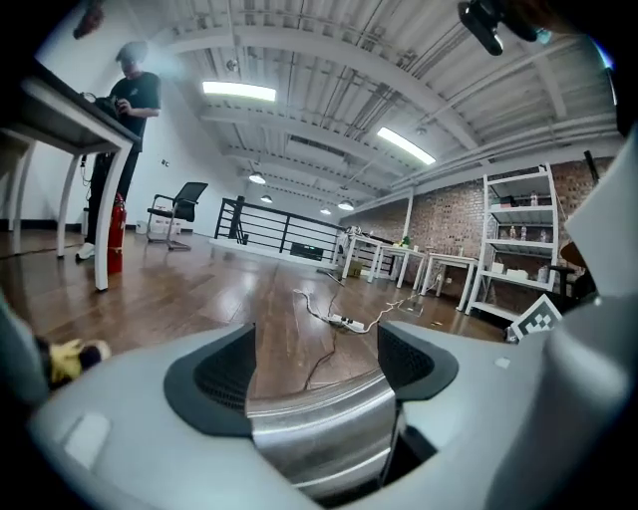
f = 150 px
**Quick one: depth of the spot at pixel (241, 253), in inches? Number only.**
98

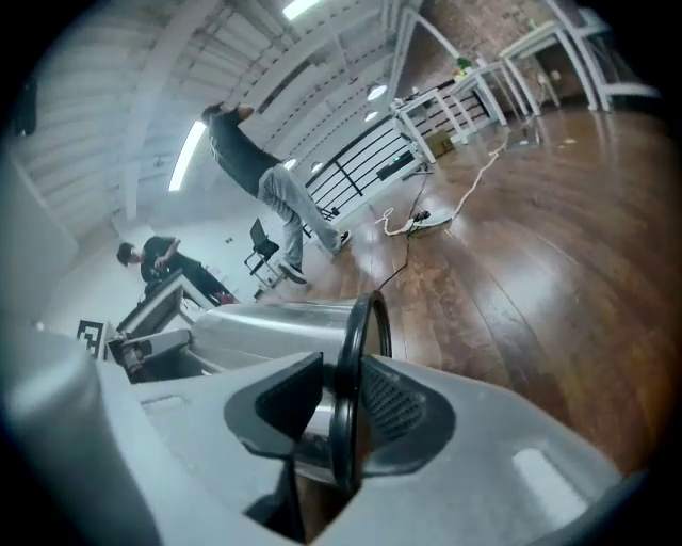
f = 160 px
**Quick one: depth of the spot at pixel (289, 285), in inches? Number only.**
66

